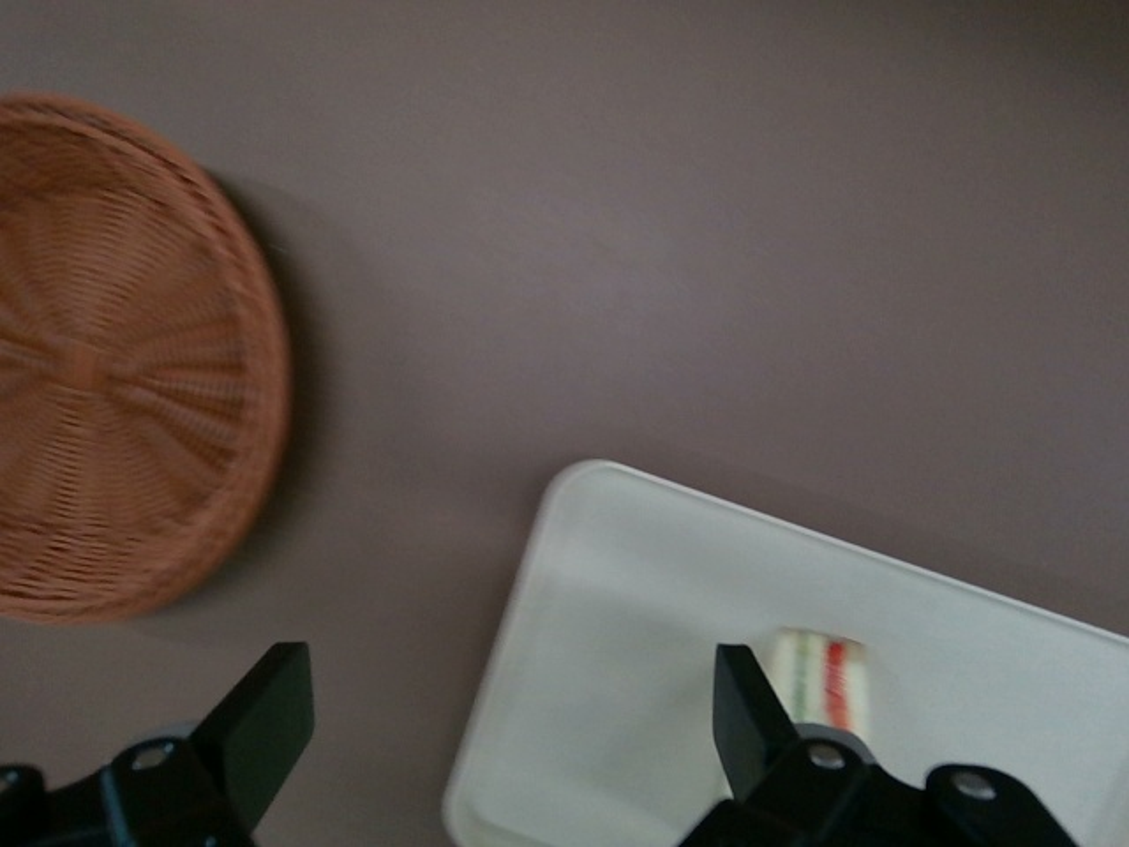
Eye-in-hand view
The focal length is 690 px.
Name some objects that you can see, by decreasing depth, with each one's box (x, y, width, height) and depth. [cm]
white plastic tray: [445, 462, 684, 385]; 41.7 cm
brown wicker basket: [0, 95, 289, 528]; 41.5 cm
white striped object: [766, 628, 104, 113]; 38.4 cm

